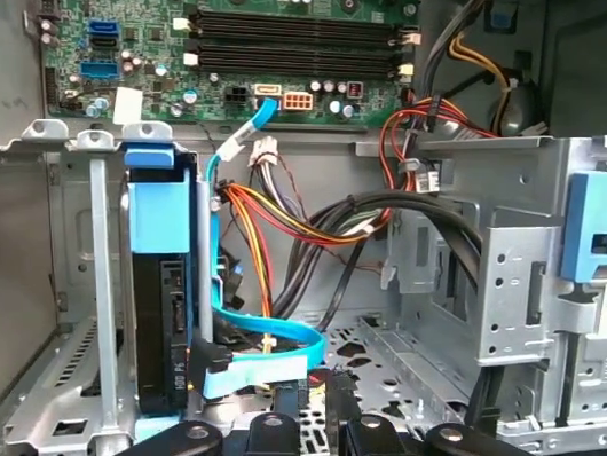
[INFO] the disk at (x=163, y=290) vs the green motherboard at (x=257, y=14) nearer camera: the disk
[INFO] the spot at (x=344, y=282) z-depth: 33.7 cm
[INFO] Euclidean distance the green motherboard at (x=257, y=14) to the spot at (x=246, y=267): 17.2 cm
[INFO] camera-to-spot at (x=600, y=13) distance: 30.5 cm
[INFO] the spot at (x=581, y=259) depth: 19.0 cm
